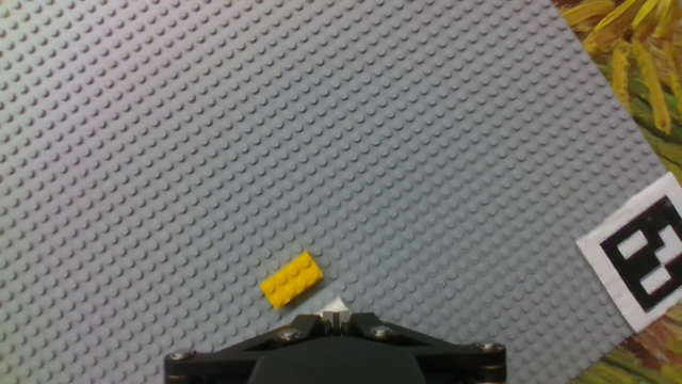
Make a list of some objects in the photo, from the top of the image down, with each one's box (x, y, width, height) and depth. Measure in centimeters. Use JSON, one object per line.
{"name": "gray lego baseplate", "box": [0, 0, 664, 384], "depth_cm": 27.1}
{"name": "yellow lego brick", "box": [261, 252, 62, 57], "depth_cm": 26.7}

